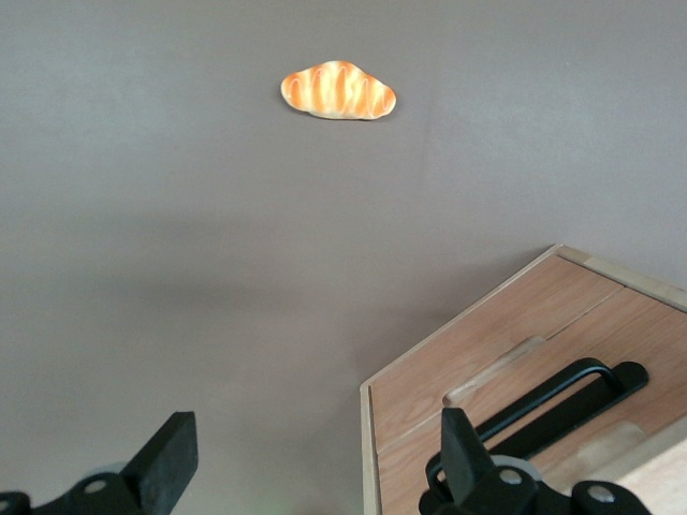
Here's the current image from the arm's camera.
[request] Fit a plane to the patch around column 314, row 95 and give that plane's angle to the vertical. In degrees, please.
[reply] 76
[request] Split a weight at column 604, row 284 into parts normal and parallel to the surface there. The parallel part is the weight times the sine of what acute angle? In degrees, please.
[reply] 90
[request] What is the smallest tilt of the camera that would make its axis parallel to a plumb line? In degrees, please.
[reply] 12
